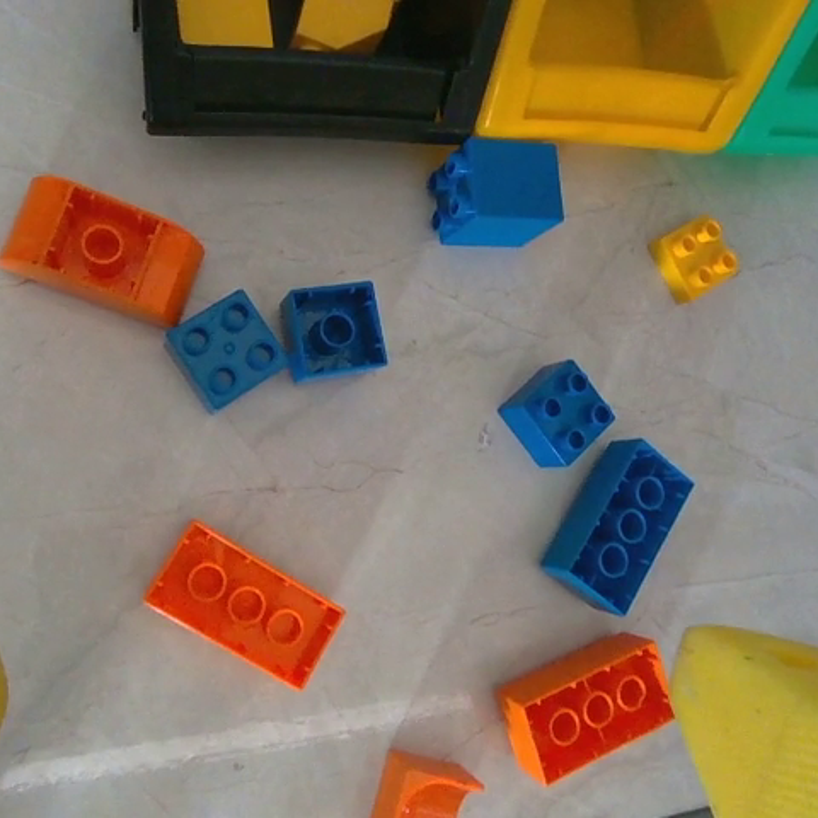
tell me up or down in the wrist image to point at the black bin at column 307, row 99
Use a full sentence.
To point right at the black bin at column 307, row 99, the image-frame shift for the gripper is up.
Sideways, where's the black bin at column 307, row 99 compared to the fingertips, in cm? Use a full sentence.
Laterally, the black bin at column 307, row 99 lies away from the gripper tips by 0.8 cm to the left.
What's the forward offset of the black bin at column 307, row 99 from the fingertips along the tool axis, in cm? Use a full sentence.
The fingertips would come level with the black bin at column 307, row 99 after a forward move of 18.6 cm.
